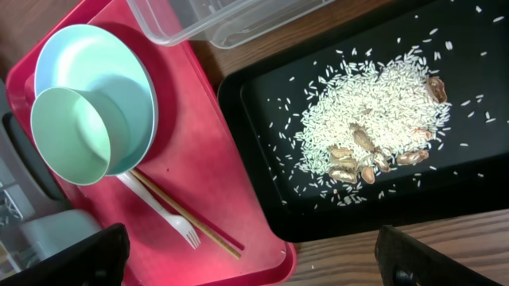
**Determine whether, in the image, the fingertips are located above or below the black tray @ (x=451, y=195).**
below

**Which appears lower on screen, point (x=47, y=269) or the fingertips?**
point (x=47, y=269)

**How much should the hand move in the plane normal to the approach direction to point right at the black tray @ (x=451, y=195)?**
191 mm to the right and 77 mm down

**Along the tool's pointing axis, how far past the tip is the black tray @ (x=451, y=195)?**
131 mm

